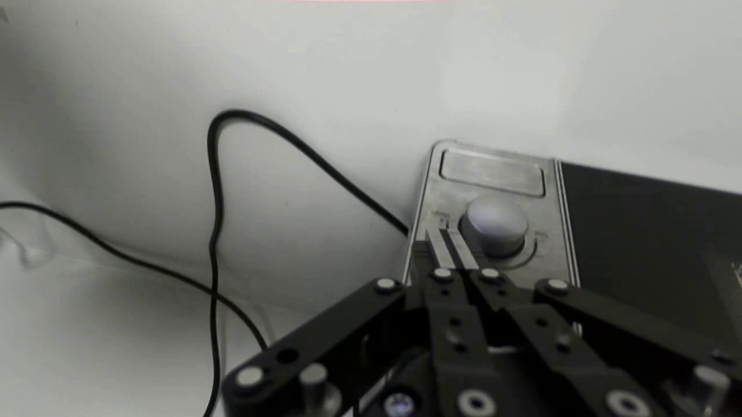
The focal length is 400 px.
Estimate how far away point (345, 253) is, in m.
0.39
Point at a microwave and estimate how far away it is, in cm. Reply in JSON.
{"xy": [643, 243], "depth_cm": 20.4}
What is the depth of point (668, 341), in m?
0.10
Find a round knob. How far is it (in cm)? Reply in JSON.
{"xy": [495, 225], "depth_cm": 19.1}
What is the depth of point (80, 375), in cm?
45.7
